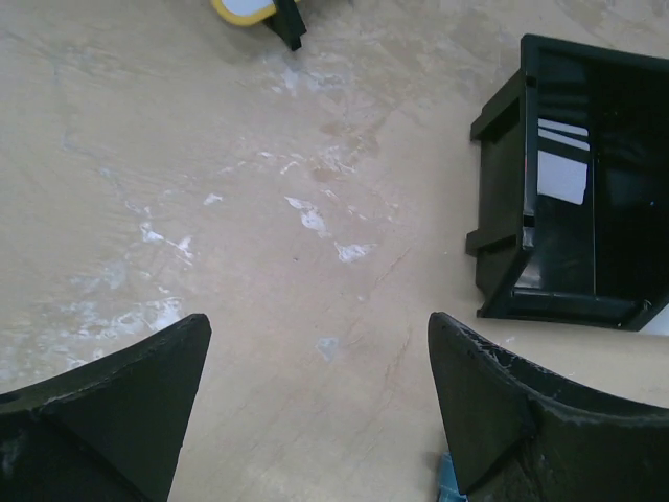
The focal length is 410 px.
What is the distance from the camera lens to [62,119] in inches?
11.25

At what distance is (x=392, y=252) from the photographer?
0.992ft

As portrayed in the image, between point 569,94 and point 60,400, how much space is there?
350mm

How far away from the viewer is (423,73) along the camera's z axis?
0.33 metres

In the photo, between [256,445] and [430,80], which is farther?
[430,80]

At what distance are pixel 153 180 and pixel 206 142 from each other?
0.153 ft

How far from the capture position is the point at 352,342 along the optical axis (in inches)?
11.37

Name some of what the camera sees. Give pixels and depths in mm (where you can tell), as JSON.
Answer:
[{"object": "black-and-white three-compartment tray", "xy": [502, 188], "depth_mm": 270}, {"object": "card holder", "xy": [448, 484]}]

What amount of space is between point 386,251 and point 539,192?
135mm

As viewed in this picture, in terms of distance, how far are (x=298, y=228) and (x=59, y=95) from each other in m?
0.20

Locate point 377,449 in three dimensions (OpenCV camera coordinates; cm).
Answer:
(2.7, 13.5, 28.1)

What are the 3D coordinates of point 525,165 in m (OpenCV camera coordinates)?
(0.110, -0.053, 0.239)

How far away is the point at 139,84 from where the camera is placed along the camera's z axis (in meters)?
0.30

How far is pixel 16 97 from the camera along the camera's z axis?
28.4 centimetres

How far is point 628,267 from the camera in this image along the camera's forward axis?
0.30 metres

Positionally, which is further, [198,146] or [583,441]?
[198,146]

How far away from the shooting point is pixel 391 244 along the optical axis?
11.94 inches

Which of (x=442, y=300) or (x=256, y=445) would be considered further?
(x=442, y=300)
